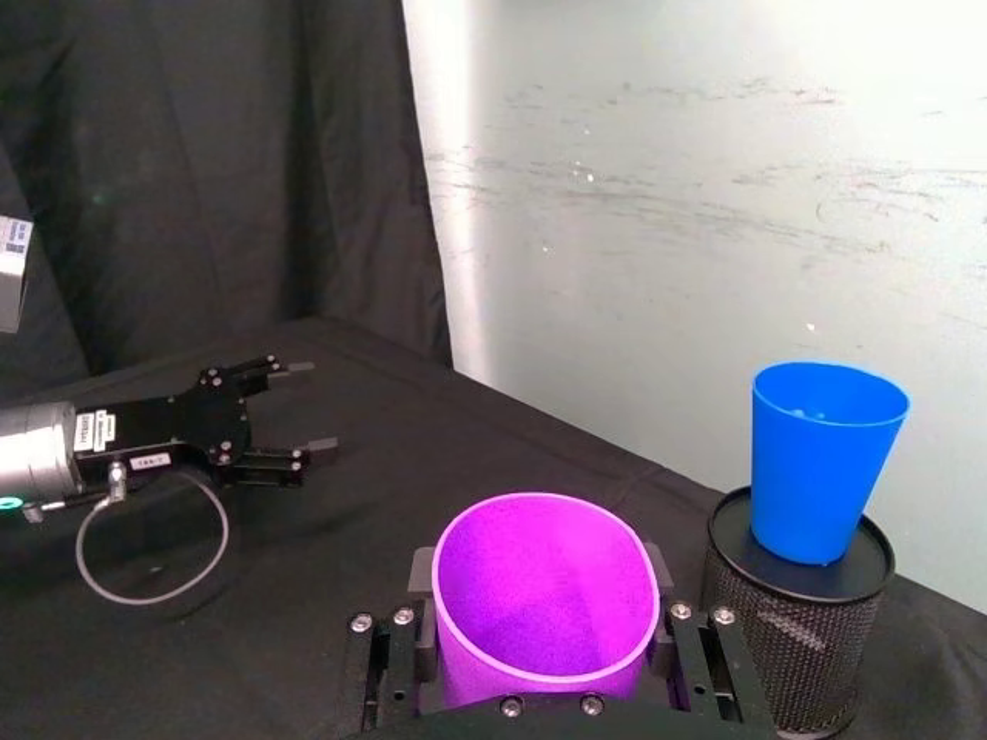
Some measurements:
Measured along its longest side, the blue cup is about 4 inches.
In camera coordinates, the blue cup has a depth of 10 inches.
